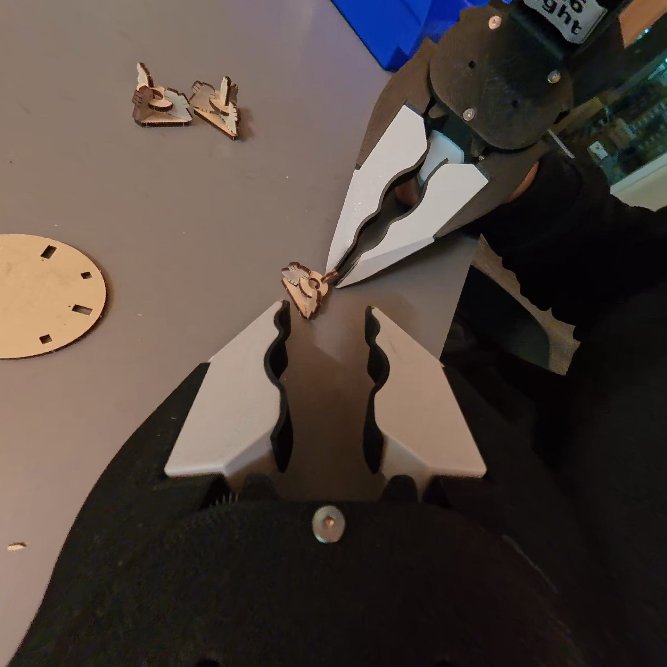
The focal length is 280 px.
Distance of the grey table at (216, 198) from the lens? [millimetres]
It's roughly 166 millimetres from the lens.
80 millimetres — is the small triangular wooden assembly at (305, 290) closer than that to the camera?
Nope
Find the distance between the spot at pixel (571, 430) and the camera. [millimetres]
About 165 millimetres.
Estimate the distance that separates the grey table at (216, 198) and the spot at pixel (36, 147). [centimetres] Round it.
I get 8 centimetres.
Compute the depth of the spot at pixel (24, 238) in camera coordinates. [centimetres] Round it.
12 centimetres.
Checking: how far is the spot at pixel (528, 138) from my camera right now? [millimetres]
Its depth is about 145 millimetres.
